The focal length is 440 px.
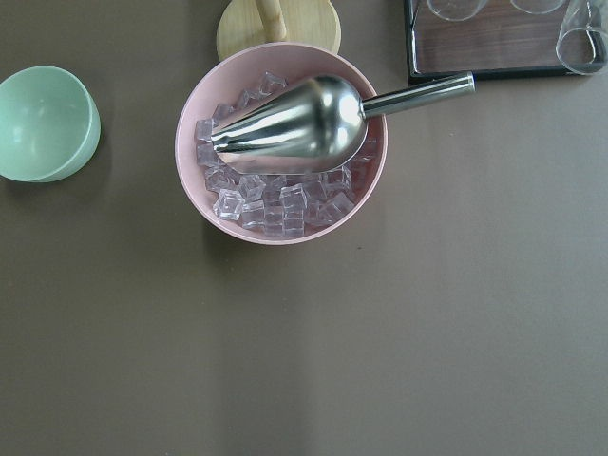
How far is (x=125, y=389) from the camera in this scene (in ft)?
1.55

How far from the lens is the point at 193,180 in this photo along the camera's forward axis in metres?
0.42

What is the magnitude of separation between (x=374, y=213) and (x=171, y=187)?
235mm

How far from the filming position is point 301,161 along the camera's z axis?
15.90 inches

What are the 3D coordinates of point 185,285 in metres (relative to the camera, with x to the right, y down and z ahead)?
(-0.132, 0.065, 0.486)

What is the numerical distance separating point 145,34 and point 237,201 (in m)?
0.28

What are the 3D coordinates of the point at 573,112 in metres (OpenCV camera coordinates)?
(0.293, -0.125, 0.479)

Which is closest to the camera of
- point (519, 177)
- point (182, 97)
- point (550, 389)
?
point (550, 389)

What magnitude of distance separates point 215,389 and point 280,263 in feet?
0.49

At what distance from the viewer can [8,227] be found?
52.0 centimetres

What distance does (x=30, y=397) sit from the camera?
47.9 cm

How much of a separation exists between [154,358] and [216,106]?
0.28 meters

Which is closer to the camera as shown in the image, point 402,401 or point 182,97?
point 402,401

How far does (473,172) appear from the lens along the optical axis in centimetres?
47.8

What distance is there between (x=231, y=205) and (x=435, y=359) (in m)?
0.26

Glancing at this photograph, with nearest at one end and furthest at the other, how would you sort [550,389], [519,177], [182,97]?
[550,389] → [519,177] → [182,97]

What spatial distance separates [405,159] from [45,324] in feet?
1.46

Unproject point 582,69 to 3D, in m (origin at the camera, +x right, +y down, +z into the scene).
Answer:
(0.297, -0.168, 0.468)

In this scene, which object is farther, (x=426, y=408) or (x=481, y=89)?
(x=481, y=89)

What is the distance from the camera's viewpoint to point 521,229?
1.516 feet

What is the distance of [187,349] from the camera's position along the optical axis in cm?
47.3

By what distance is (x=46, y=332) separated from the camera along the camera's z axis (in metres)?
0.49

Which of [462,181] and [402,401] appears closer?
[402,401]
